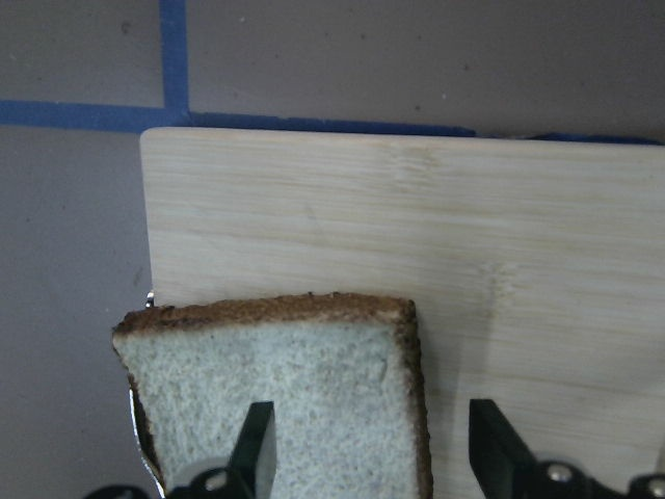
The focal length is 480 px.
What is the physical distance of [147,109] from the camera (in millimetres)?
178

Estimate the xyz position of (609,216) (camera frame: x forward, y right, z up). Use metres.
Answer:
(0.139, 0.079, 0.009)

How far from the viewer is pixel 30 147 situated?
196mm

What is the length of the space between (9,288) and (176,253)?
10.2 centimetres

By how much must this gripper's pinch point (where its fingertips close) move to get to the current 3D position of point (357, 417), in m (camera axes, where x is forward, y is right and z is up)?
(0.002, -0.004, 0.001)

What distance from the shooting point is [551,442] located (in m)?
0.16

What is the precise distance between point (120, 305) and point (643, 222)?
19.6 centimetres

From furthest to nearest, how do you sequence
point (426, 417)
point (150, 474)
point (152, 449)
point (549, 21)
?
point (150, 474)
point (152, 449)
point (426, 417)
point (549, 21)

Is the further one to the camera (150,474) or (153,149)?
(150,474)

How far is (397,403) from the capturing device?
0.515 ft

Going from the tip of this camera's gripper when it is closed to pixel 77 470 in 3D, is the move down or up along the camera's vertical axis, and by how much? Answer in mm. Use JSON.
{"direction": "down", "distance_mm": 55}

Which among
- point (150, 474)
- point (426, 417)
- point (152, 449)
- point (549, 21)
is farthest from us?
point (150, 474)

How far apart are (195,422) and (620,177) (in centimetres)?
16.4

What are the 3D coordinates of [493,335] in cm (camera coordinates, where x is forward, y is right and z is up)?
(15.7, 5.2, -2.8)

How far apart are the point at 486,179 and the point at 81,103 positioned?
152 millimetres

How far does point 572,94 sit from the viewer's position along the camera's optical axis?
0.14 metres

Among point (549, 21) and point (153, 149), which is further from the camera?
point (153, 149)

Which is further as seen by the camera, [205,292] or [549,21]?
[205,292]

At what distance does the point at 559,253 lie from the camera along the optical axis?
145 millimetres

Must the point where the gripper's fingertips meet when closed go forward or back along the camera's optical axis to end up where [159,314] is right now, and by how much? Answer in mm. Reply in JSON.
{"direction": "forward", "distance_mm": 20}

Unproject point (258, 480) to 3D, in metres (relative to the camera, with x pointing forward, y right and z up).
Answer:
(0.117, -0.019, -0.056)

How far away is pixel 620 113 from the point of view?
0.462ft

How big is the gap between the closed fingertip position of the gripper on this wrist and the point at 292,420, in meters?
0.03

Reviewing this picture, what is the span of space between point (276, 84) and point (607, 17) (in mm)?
101

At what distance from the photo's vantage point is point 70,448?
24.1cm

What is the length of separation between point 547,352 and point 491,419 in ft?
0.11

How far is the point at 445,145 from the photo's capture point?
14.5 centimetres
